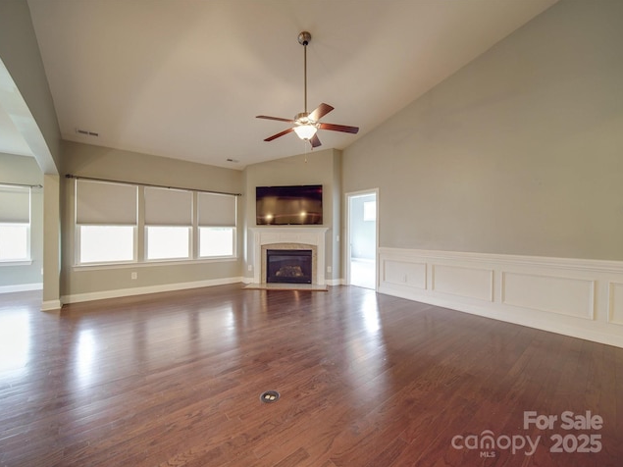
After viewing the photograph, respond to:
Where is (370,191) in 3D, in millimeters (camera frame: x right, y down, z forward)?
(1309, -920, 5550)

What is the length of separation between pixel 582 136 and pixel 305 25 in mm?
3586

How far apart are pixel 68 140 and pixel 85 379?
14.6ft

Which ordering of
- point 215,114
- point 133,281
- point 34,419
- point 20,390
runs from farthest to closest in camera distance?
1. point 133,281
2. point 215,114
3. point 20,390
4. point 34,419

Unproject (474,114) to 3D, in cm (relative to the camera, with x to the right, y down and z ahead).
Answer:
(257, -187, 394)

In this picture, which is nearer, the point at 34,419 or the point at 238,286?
the point at 34,419

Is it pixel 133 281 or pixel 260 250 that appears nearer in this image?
pixel 133 281

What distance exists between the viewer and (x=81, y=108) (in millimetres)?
3668

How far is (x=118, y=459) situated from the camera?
1.42m

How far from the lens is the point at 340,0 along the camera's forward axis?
2.72m

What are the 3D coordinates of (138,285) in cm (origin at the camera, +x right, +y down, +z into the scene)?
(-357, 109, 517)

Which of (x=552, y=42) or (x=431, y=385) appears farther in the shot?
(x=552, y=42)

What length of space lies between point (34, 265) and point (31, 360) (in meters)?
4.37

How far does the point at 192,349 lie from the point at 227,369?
644mm

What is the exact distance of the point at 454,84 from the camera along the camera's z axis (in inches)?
164

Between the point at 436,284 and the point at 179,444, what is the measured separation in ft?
13.7

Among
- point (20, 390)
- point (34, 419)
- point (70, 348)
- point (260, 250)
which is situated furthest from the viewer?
point (260, 250)

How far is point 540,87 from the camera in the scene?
333 centimetres

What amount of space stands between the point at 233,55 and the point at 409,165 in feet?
11.2

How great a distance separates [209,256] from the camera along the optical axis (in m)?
6.17

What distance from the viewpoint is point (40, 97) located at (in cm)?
270

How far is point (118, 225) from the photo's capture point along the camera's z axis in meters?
5.01

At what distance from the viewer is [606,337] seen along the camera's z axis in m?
2.89
